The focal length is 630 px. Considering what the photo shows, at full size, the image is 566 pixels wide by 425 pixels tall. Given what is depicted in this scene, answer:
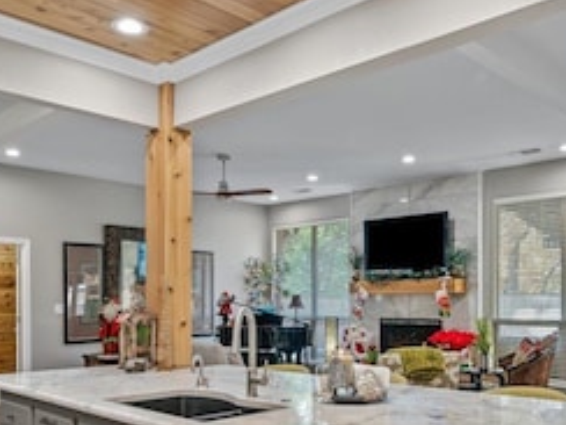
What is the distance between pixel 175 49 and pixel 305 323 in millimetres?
7194

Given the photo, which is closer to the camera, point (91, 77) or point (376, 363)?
point (376, 363)

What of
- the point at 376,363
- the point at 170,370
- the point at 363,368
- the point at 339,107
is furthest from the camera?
the point at 339,107

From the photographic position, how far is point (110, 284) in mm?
8809

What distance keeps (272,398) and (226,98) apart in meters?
2.05

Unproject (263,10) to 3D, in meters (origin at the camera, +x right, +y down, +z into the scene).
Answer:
(-0.09, -1.03, 3.52)

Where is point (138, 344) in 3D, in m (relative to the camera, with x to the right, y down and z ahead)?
(-0.90, 0.85, 3.93)

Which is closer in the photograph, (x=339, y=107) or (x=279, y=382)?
(x=279, y=382)

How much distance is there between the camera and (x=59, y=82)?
4029 mm

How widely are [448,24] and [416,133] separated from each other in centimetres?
364

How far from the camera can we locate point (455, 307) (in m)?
8.32

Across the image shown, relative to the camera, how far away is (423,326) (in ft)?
28.6

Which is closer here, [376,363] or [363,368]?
[363,368]

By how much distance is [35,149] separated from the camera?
7.28 m

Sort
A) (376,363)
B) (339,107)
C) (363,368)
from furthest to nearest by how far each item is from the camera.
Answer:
(339,107) → (376,363) → (363,368)

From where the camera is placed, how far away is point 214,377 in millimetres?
3355

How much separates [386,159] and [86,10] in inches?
186

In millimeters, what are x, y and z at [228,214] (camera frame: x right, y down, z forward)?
(-891, 110, 10811)

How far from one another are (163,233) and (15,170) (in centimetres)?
479

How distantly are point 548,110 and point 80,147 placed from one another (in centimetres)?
477

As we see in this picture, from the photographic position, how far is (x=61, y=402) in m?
2.71

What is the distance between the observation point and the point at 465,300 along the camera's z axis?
8.26 meters

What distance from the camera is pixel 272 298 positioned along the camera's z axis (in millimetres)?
10910
